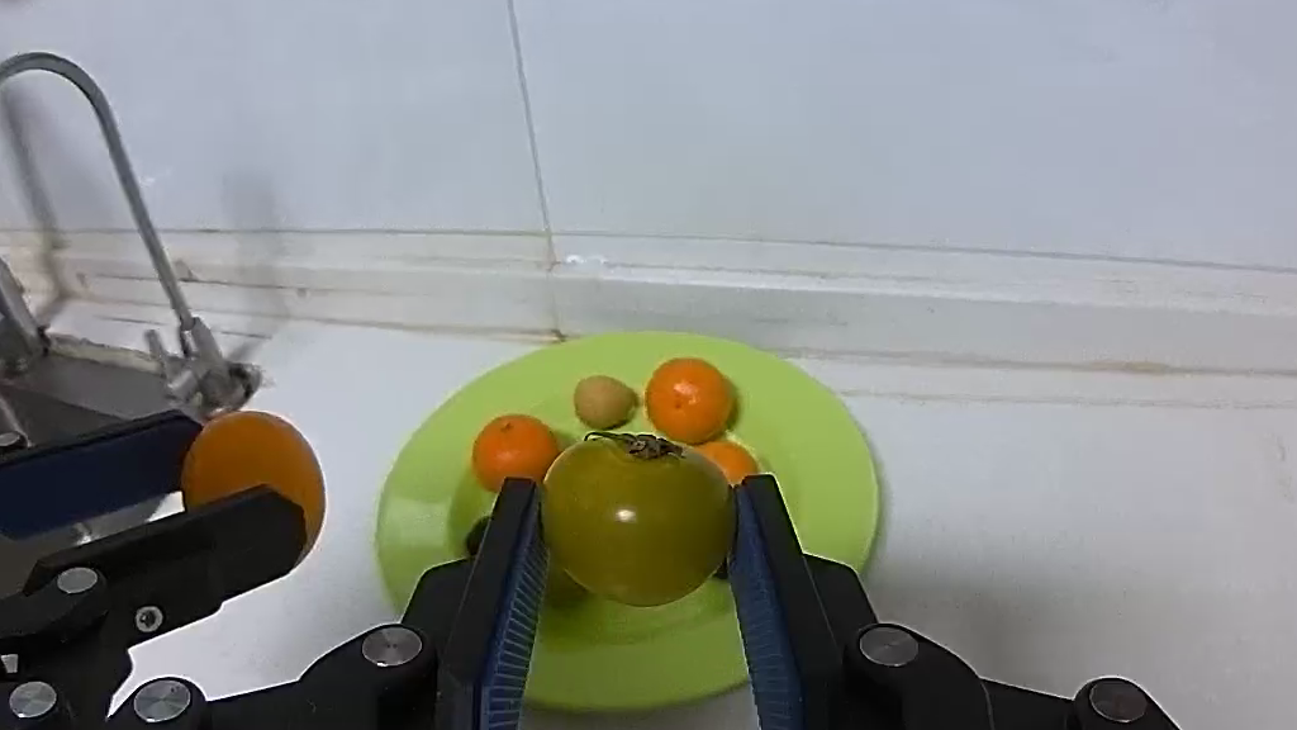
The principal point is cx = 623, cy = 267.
Please provide the camera-relative position of the yellow-green persimmon as an (x, y, z) triple in cm, using the convention x right, y down, z forward.
[0.1, 3.3, 10.9]
